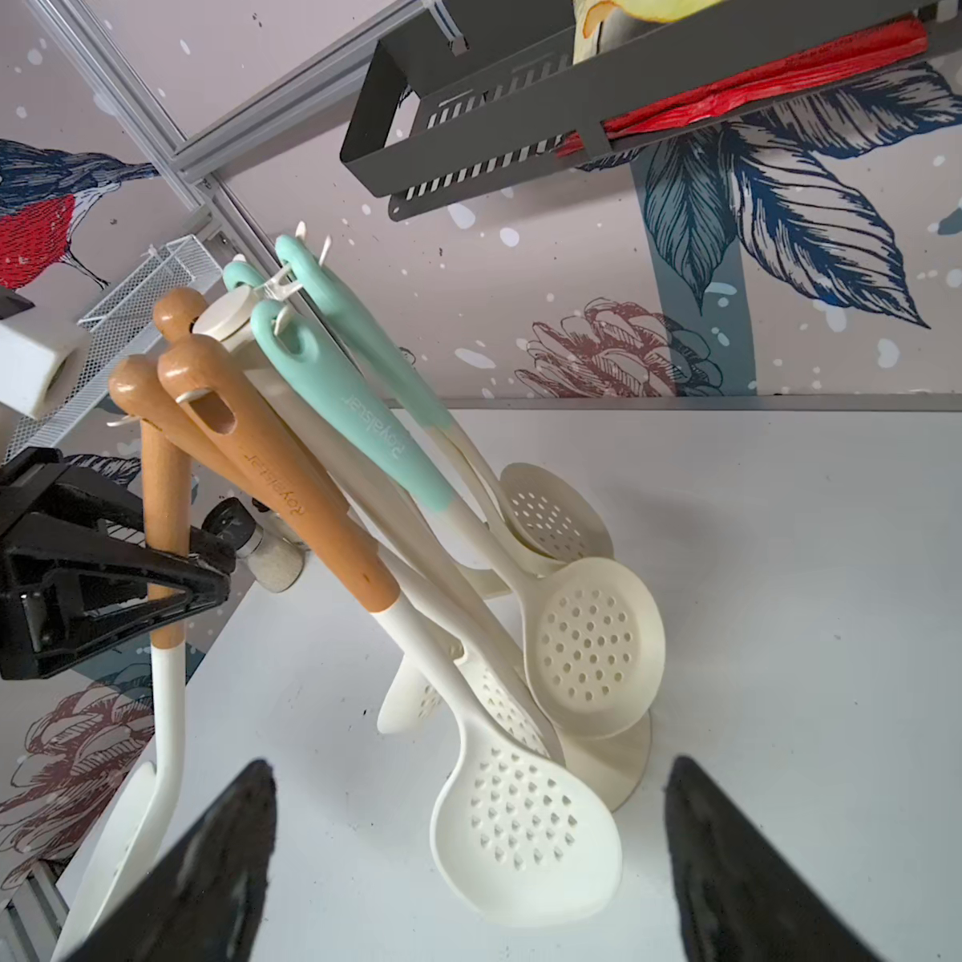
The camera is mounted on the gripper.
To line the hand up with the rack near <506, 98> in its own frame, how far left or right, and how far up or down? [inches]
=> right by 0.9 in; up by 5.2 in
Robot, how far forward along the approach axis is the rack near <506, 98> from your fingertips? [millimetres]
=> ~316 mm
